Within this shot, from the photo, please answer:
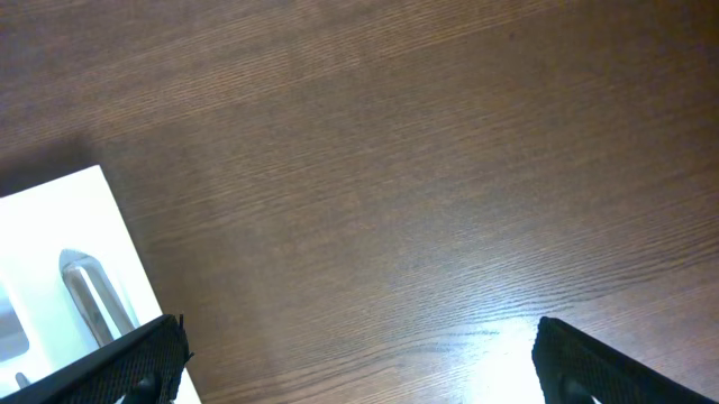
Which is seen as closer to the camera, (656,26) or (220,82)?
(220,82)

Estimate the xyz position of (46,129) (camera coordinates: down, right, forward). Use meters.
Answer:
(-0.060, -0.260, 0.303)

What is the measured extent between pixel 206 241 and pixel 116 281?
8.2 centimetres

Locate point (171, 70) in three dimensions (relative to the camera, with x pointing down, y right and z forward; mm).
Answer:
(-111, -158, 308)

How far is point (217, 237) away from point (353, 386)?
18.4 centimetres

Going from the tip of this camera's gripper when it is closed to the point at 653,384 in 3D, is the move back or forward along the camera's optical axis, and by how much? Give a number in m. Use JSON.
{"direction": "back", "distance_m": 0.034}

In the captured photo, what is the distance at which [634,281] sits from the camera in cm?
35.1

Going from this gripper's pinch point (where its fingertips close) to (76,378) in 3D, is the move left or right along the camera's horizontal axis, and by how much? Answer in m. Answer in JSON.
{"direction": "left", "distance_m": 0.047}

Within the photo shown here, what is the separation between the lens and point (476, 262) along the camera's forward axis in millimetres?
337

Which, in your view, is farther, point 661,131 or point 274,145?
point 661,131

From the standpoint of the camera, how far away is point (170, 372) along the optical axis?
8.8 cm

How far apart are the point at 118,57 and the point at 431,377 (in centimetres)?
39.6

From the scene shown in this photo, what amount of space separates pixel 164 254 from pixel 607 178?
0.412 m

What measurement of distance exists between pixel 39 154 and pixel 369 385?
35.0 cm

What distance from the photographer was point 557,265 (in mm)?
344

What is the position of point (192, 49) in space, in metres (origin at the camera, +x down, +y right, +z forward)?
(-0.129, -0.140, 0.309)

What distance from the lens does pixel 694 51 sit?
1.129 ft

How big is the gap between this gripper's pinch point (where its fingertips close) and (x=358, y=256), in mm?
234

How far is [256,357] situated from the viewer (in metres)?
0.326

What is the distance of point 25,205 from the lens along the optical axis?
262mm

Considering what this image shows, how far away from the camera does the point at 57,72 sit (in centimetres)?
30.1

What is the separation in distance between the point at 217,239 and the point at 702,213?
46.2 cm

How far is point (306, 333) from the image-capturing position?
32.8cm

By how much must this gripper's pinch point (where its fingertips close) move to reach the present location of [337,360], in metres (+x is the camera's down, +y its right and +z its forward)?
(0.112, -0.017, 0.237)
